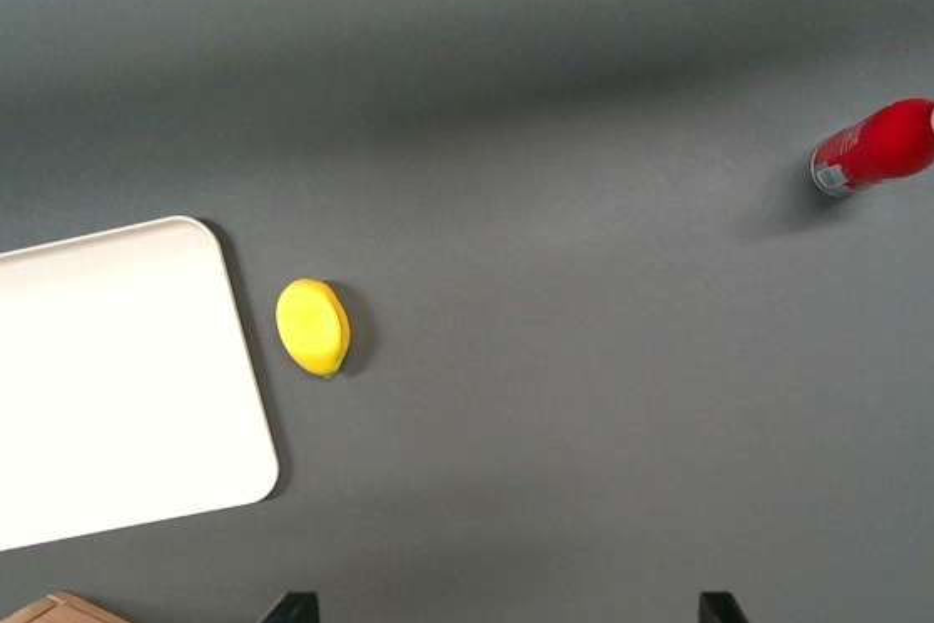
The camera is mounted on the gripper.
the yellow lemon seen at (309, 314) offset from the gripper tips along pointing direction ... 40.0 centimeters
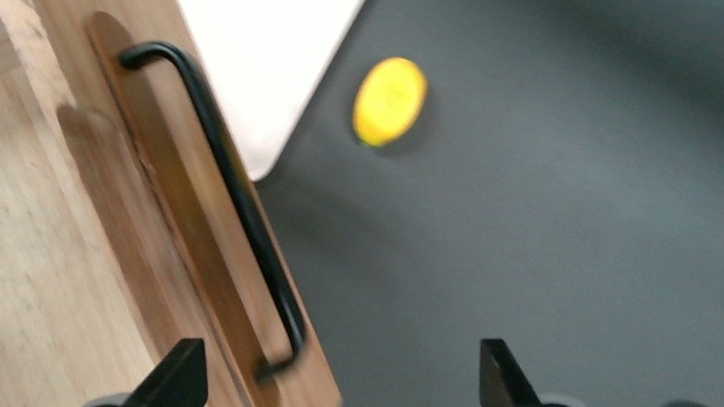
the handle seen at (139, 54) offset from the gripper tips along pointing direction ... 4.8 centimeters
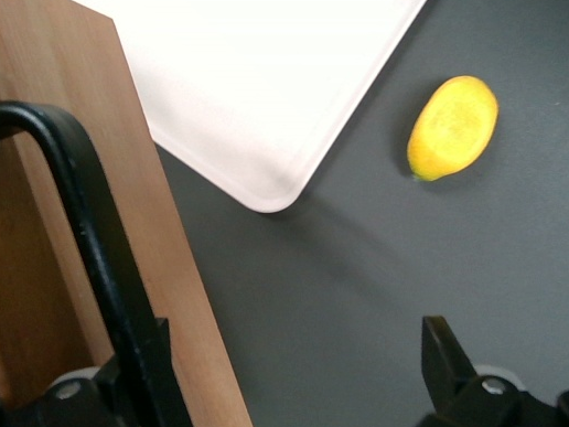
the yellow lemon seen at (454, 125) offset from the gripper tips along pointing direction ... 16.7 centimeters
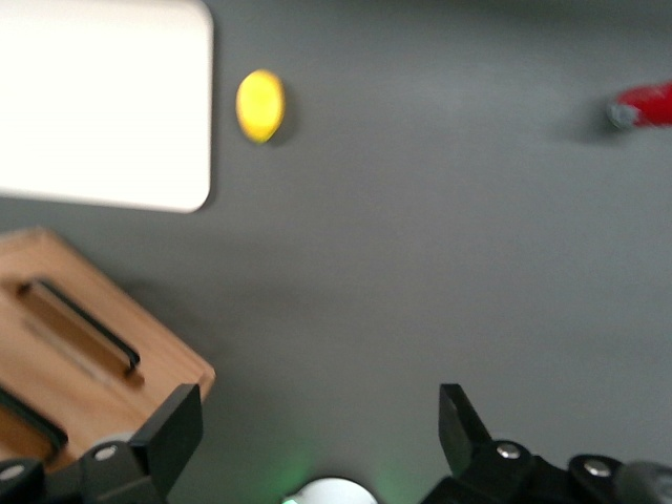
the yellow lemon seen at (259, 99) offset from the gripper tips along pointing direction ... 37.3 centimeters
